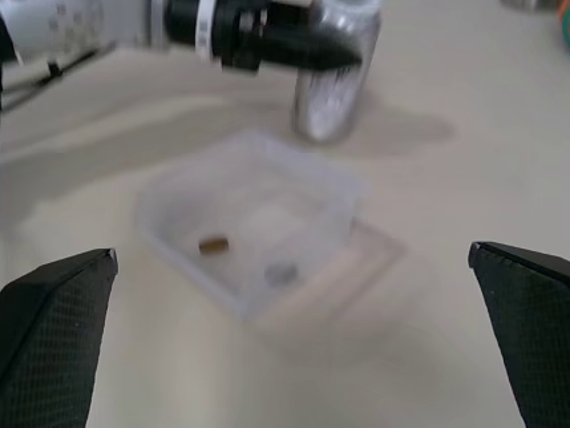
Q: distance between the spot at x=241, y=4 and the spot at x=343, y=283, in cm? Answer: 19.4 centimetres
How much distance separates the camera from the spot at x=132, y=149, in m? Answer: 0.421 metres
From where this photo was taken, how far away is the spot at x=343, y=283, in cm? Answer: 31.4 centimetres
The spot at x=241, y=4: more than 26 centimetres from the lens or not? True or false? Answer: True
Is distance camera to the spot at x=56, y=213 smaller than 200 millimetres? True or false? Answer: False
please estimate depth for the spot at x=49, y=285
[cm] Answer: 7.4 centimetres
